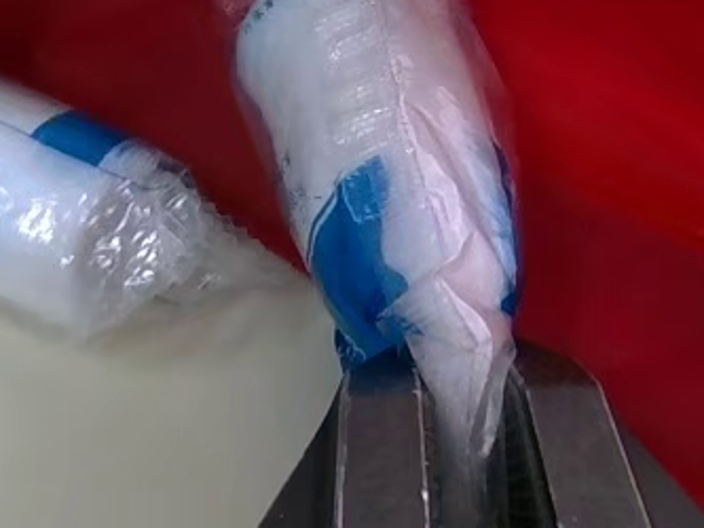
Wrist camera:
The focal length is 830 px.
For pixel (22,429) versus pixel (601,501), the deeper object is pixel (22,429).
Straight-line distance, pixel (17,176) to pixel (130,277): 0.024 m.
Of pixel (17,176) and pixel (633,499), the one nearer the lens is pixel (633,499).
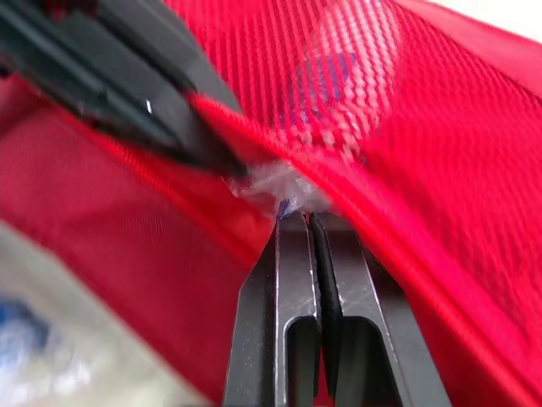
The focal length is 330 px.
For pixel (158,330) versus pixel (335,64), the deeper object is pixel (335,64).
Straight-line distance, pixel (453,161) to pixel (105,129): 0.106 m.
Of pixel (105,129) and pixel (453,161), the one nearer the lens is pixel (105,129).
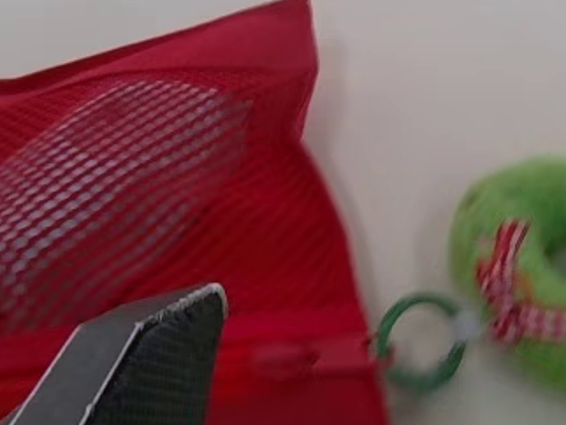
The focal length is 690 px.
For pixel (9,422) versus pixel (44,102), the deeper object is pixel (44,102).
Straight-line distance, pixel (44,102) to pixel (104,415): 0.181 m.
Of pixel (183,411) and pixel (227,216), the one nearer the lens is pixel (183,411).
